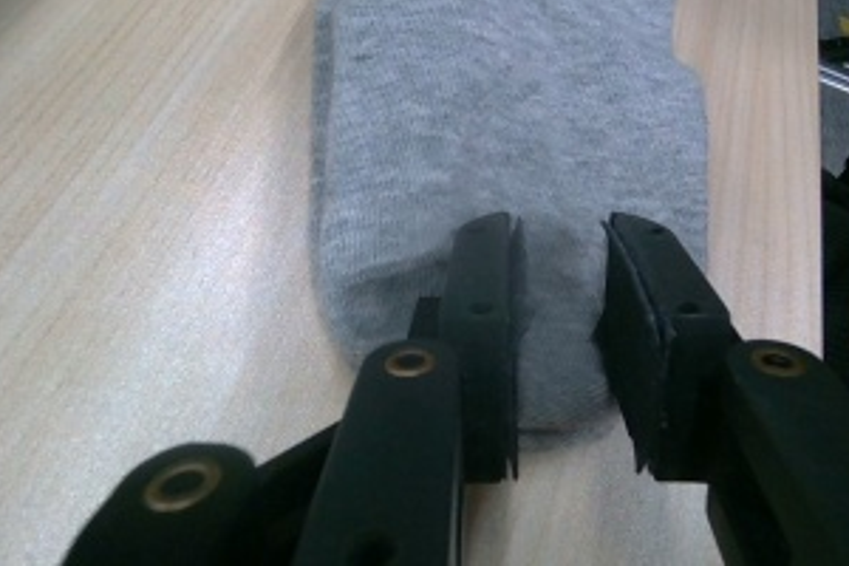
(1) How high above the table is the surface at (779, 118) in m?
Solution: About 0.000 m
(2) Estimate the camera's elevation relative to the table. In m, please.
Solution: About 0.107 m
